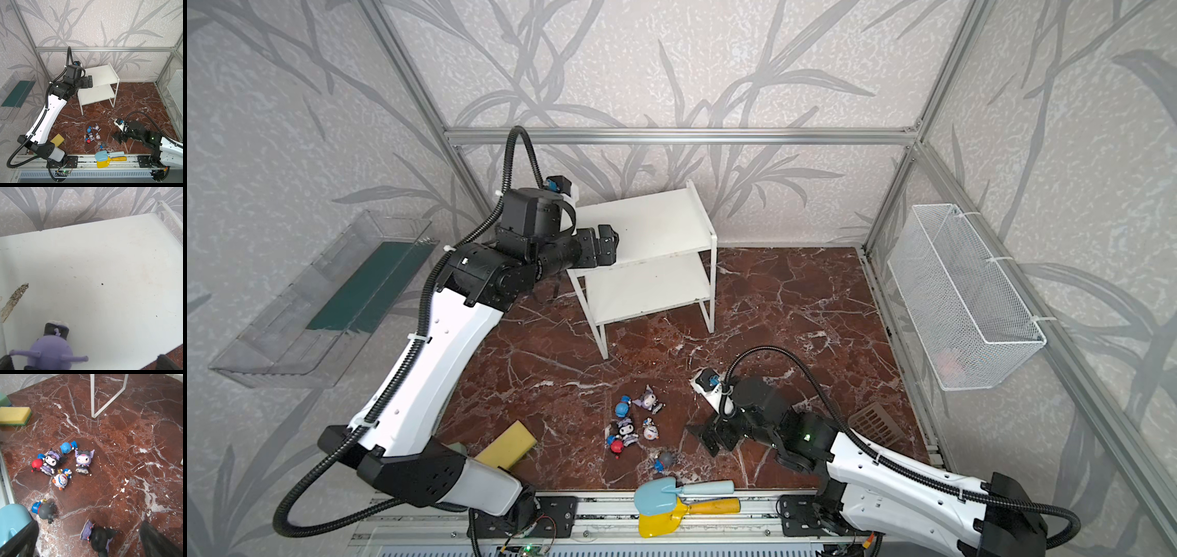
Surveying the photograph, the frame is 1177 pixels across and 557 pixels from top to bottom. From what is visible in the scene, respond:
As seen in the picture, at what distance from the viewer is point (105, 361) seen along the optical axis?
0.146 meters

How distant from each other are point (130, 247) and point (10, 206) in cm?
38.2

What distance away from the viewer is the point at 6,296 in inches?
6.11

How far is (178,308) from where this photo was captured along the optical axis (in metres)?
0.197

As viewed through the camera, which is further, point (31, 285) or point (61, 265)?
point (61, 265)

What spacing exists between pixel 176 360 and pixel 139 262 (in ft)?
1.497

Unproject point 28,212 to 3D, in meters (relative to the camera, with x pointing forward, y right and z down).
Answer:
(0.446, -0.194, -0.189)

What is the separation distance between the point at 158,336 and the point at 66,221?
436mm

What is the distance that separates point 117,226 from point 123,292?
0.373 feet

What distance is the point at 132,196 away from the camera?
0.464 metres

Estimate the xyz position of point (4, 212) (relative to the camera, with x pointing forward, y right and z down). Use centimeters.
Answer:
(43.2, -26.3, -18.5)

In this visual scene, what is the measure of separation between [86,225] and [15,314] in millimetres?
158

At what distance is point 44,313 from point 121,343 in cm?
8.7

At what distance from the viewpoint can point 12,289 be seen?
16.1 centimetres

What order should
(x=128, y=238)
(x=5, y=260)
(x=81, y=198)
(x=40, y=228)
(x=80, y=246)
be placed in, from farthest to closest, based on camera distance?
(x=40, y=228), (x=81, y=198), (x=128, y=238), (x=80, y=246), (x=5, y=260)

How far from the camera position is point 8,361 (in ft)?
0.284

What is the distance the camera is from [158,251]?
0.792 ft

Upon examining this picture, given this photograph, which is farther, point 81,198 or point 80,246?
point 81,198

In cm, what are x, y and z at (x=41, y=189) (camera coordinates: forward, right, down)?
(39.9, -13.7, -22.8)

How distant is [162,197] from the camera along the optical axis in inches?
19.04

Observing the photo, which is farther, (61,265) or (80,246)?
(80,246)

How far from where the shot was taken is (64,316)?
15.8cm

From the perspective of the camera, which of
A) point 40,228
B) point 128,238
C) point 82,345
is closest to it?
point 82,345
